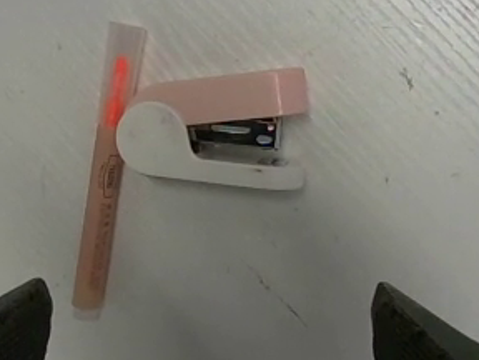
In reality, the small stapler is 3.6cm wide.
The true length of the small stapler, not its pixel size, is 5.6cm.
